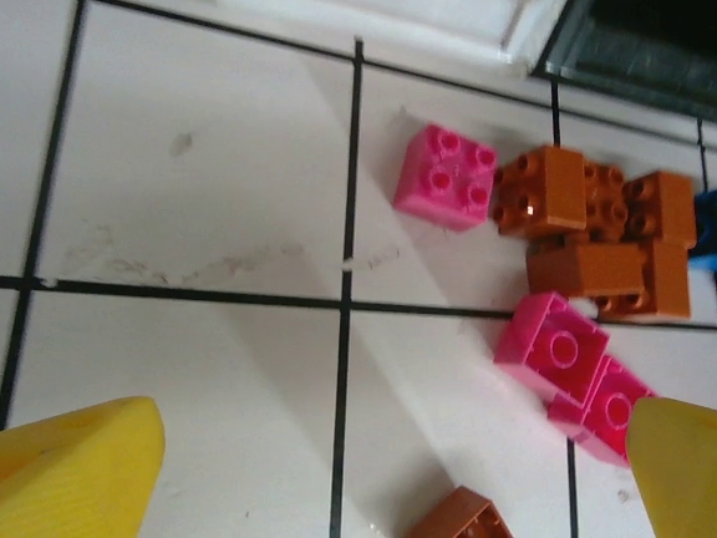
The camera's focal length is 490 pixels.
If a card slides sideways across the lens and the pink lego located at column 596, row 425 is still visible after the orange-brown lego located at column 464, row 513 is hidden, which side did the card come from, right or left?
left
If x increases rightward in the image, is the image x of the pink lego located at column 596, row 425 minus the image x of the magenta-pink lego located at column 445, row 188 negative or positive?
positive
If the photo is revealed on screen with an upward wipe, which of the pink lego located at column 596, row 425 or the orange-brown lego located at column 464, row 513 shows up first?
the orange-brown lego
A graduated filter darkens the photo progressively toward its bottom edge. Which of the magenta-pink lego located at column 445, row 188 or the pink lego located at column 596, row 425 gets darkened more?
the pink lego
